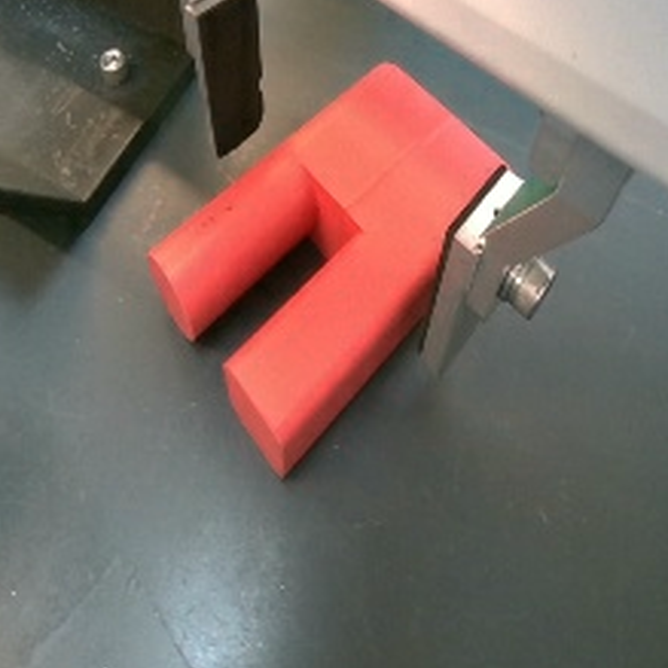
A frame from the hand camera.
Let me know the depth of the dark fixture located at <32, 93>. The dark fixture located at <32, 93> sits about 174 mm away.
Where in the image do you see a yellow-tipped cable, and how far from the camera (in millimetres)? I don't see the yellow-tipped cable anywhere in the frame.
